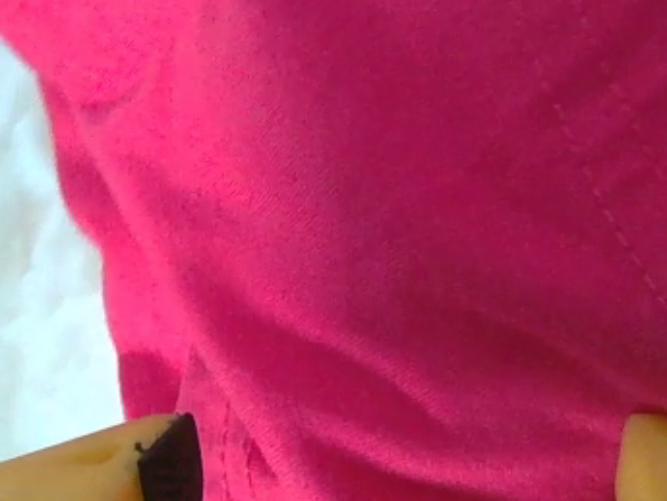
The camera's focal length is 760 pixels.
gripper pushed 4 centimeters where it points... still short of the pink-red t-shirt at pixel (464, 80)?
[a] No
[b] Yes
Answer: a
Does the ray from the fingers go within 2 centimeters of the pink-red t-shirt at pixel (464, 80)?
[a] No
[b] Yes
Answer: a
